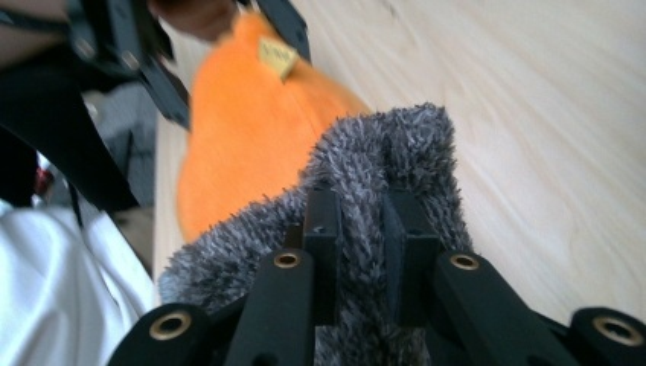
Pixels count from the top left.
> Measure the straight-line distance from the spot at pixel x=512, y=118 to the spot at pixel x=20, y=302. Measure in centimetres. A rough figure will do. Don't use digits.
thirty-nine centimetres
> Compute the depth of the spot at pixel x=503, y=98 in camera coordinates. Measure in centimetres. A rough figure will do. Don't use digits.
twenty-five centimetres
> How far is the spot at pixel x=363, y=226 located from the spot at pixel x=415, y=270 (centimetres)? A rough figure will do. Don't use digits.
two centimetres
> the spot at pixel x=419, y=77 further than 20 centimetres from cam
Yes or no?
yes
